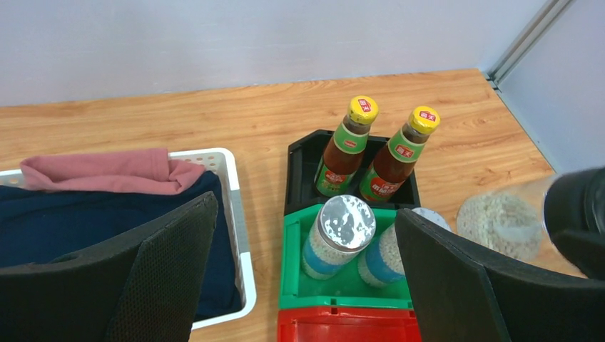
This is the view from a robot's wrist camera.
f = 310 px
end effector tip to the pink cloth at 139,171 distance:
30.3 cm
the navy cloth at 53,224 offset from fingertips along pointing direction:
8.8 cm
